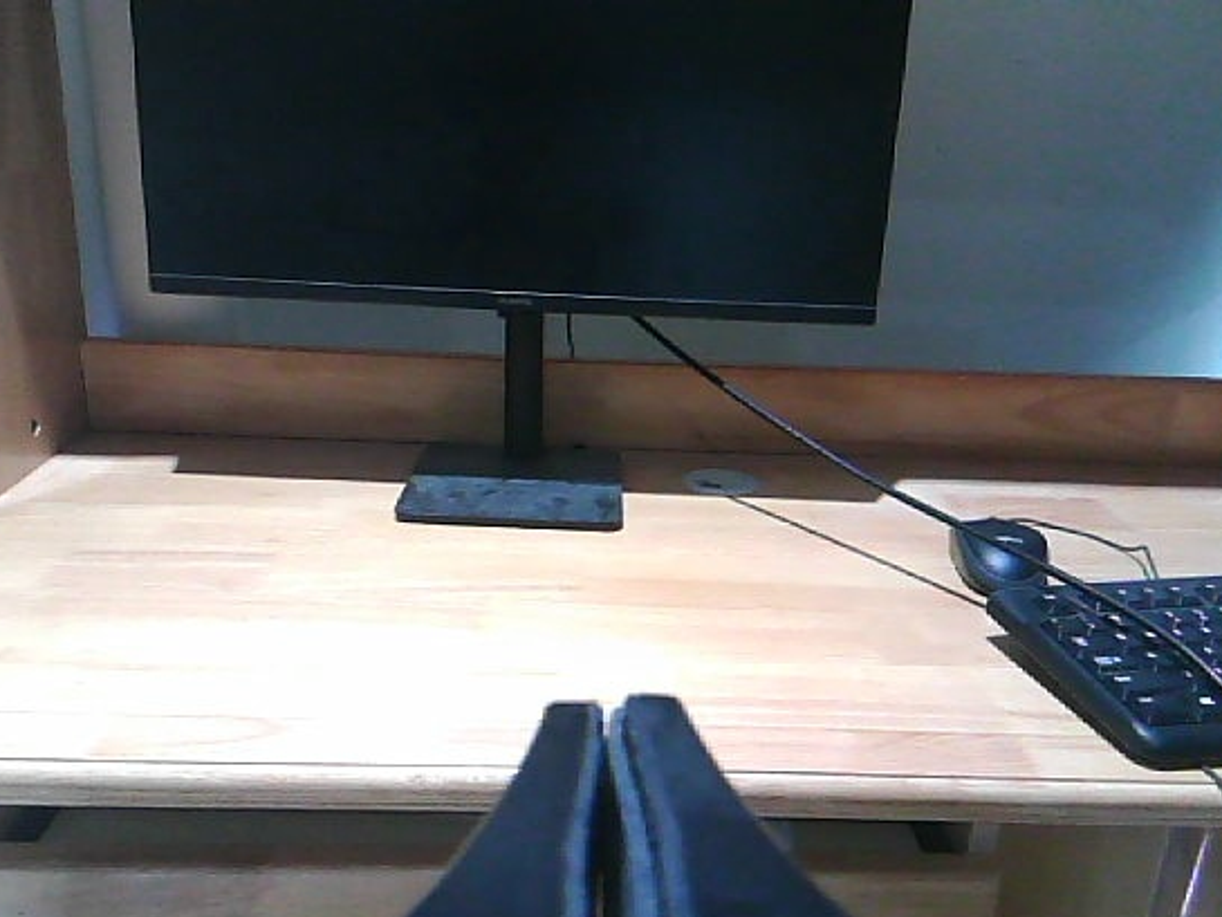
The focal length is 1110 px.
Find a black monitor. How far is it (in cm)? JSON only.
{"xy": [521, 146], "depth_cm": 78.1}
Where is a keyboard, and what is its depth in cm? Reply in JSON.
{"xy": [1144, 671], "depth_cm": 59.8}
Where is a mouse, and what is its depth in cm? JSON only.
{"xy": [996, 559], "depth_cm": 75.2}
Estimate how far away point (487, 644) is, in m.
0.65
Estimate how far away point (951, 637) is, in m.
0.69
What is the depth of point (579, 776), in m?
0.10
